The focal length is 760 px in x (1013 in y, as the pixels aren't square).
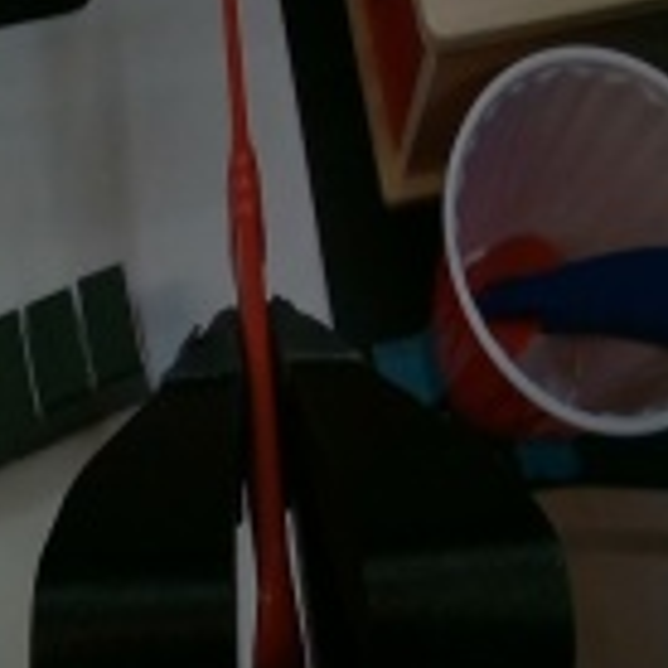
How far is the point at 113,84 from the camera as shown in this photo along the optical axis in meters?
0.375

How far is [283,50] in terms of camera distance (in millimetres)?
387

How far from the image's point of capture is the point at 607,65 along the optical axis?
0.272m

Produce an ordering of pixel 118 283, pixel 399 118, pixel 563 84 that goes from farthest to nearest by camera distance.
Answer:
pixel 399 118
pixel 118 283
pixel 563 84

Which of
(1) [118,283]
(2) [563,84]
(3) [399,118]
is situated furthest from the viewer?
(3) [399,118]

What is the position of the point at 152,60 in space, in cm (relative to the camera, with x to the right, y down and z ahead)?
(-9.5, -10.7, 38.0)

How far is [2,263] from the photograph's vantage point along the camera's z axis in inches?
13.68

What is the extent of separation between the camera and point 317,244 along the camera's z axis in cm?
36.4

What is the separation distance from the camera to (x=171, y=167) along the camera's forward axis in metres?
0.368

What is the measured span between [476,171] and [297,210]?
0.101 meters

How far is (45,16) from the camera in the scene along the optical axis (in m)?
0.382

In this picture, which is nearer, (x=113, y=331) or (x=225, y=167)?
(x=113, y=331)

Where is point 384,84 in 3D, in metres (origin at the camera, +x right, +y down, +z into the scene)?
(0.024, -0.089, 0.363)

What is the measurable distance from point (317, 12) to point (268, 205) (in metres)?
0.090

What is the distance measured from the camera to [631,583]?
0.341 m

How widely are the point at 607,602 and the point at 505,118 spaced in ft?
0.523

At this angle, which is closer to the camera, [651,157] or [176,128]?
[651,157]

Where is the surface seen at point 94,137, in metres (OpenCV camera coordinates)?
(-0.121, -0.074, 0.368)

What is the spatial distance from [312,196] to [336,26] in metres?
0.076

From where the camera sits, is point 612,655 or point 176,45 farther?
point 176,45

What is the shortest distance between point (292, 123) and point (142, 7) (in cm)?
9.6

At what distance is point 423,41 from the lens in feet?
0.922

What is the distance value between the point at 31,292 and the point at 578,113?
0.802 ft
